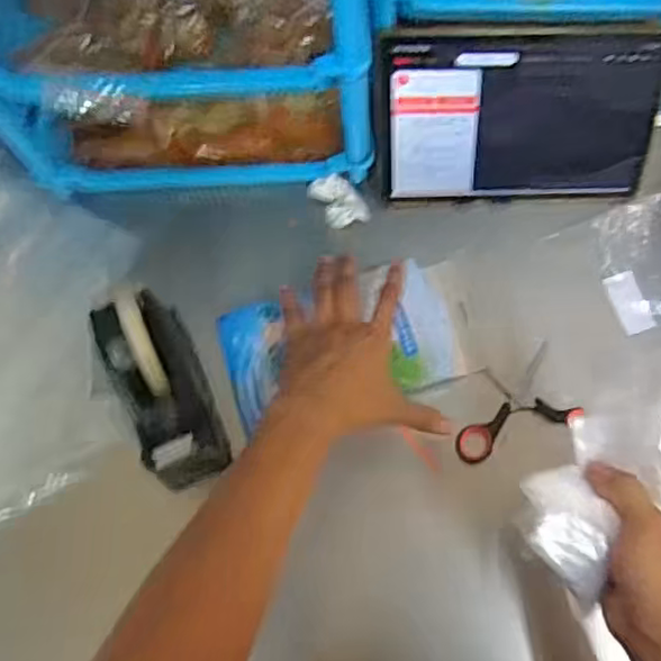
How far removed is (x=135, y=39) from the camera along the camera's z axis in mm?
597

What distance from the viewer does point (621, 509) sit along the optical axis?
1.378 feet

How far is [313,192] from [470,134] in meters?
0.157

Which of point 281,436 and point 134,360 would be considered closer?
point 281,436

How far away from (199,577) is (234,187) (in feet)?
1.335

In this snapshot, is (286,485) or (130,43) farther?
(130,43)

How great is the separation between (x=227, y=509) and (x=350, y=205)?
0.346 m

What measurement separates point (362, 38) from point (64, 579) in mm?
526

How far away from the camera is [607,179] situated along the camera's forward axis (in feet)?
2.189

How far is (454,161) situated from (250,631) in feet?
1.461

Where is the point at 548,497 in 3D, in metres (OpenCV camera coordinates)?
(0.138, 0.105, 0.440)

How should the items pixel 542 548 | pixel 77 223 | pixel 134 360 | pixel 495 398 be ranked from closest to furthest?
pixel 542 548, pixel 134 360, pixel 495 398, pixel 77 223

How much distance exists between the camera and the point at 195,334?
27.94 inches

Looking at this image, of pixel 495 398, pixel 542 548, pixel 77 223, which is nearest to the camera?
pixel 542 548

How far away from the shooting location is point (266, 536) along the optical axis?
43.9cm

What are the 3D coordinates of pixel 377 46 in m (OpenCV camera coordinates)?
(0.041, -0.233, 0.589)

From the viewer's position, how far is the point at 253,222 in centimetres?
71.4

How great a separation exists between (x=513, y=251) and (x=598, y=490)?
311 millimetres

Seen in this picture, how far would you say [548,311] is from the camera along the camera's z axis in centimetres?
67.5

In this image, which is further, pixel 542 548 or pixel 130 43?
pixel 130 43

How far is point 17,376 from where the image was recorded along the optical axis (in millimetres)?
665

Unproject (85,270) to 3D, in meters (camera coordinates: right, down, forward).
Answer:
(-0.219, -0.055, 0.692)

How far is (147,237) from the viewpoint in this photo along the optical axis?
705mm
